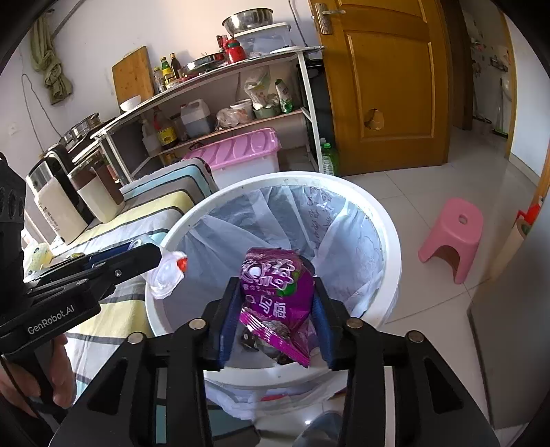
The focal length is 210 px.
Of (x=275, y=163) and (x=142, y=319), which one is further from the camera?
(x=275, y=163)

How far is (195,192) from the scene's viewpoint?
1.203 ft

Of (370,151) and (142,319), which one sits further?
(370,151)

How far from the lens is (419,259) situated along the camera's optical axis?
2.203 ft

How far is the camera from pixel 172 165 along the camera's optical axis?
1.445 ft

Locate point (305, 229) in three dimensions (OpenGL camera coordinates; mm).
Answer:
(45, 2, -301)

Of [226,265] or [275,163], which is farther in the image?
[275,163]

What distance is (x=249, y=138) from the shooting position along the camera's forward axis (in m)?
1.027

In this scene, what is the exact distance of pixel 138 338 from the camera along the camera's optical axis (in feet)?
0.208

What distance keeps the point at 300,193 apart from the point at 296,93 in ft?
3.578

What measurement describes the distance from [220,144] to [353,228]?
41.49 inches

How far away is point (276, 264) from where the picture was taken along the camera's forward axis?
0.111 m

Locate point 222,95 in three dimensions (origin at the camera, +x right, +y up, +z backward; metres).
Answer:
(-0.310, 0.830, -1.071)

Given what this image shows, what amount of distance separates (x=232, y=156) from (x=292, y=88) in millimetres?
606

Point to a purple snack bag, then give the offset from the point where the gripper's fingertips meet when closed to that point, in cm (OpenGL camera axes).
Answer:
[275, 292], offset (0.0, 0.5, 2.3)

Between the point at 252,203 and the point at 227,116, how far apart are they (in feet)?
3.205

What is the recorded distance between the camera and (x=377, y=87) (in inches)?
30.75

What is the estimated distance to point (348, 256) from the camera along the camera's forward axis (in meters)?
0.242
